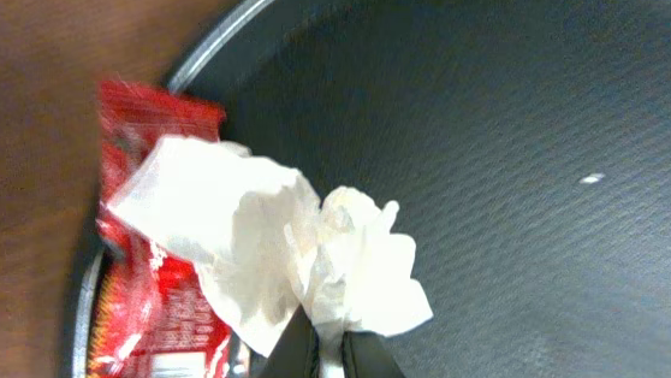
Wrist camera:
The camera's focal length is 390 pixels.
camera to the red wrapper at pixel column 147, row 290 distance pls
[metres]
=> Estimated at 0.128 m.
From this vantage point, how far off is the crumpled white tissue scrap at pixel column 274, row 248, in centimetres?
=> Close to 9.6 cm.
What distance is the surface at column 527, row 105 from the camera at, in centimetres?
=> Somewhere near 16.1 cm.
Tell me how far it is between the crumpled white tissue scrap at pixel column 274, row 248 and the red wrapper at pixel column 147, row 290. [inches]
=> Best guess: 2.4 in.
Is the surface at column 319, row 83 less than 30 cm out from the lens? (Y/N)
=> Y
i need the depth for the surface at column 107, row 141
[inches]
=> Maybe 4.5 in.
